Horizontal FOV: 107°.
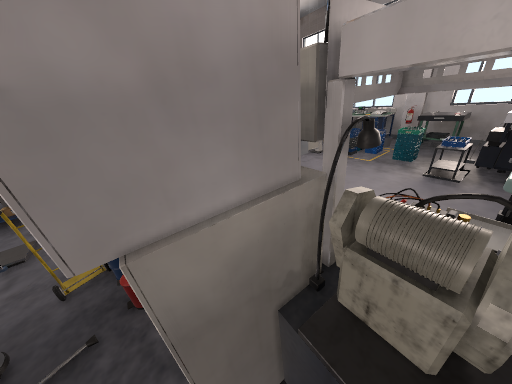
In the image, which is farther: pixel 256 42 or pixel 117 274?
pixel 117 274

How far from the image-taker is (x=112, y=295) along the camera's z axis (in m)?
2.074

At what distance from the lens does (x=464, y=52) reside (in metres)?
0.441

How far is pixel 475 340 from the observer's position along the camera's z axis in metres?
0.522

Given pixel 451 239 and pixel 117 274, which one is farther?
pixel 117 274

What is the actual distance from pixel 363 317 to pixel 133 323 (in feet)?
6.624

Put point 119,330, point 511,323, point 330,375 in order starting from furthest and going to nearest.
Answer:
point 119,330 → point 330,375 → point 511,323

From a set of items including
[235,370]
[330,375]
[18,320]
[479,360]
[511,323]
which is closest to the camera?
[511,323]

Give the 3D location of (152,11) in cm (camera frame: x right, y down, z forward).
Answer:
(-20.4, -35.6, 37.1)

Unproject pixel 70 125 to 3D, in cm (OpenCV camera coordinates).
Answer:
(-35.0, -12.5, 35.4)

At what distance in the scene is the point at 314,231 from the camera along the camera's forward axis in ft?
2.958

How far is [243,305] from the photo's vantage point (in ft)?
2.503

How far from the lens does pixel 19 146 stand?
0.327 m

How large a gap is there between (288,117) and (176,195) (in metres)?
0.444

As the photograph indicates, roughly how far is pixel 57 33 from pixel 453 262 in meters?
0.948

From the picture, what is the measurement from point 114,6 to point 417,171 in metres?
5.196

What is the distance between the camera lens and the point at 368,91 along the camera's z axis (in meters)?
0.903

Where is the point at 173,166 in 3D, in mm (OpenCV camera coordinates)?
(-212, -65, 482)

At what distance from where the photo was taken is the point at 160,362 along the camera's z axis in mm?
1474

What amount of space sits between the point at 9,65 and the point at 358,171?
16.070ft

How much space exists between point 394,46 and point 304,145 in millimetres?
554

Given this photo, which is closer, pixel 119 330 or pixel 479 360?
pixel 479 360

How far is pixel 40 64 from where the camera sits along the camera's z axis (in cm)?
31.3
